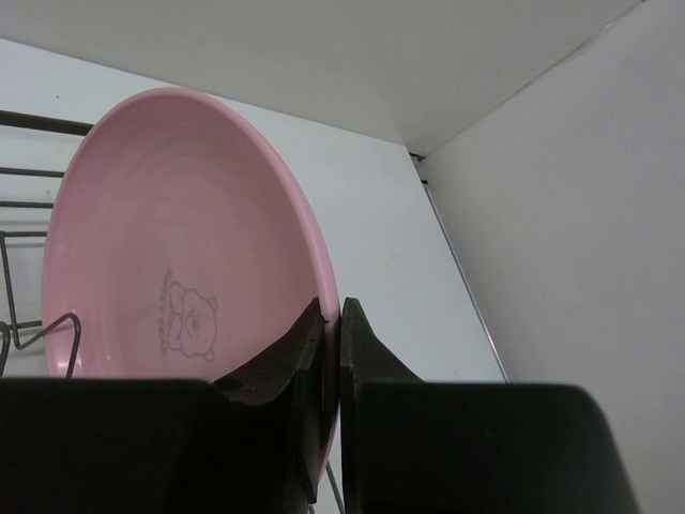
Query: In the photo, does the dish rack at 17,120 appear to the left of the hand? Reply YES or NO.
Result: YES
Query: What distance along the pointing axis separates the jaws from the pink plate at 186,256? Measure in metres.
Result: Roughly 0.039 metres ahead of the tips.
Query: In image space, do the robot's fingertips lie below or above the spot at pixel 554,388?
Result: The robot's fingertips appear above the spot at pixel 554,388 in the photo.
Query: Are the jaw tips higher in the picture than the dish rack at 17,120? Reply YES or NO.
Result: NO.
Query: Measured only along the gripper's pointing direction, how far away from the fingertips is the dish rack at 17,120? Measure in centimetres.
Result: Still 10.6 centimetres.
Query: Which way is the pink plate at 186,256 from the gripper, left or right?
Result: Going by the photo, left.
